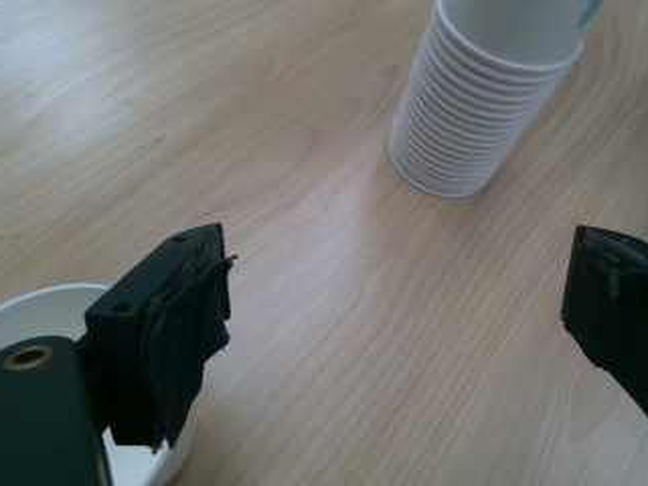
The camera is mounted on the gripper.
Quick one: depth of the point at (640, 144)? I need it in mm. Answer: ~316 mm.
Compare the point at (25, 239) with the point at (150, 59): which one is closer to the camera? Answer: The point at (25, 239).
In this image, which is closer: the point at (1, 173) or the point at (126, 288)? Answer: The point at (126, 288).
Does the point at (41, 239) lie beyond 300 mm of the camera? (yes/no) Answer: No.
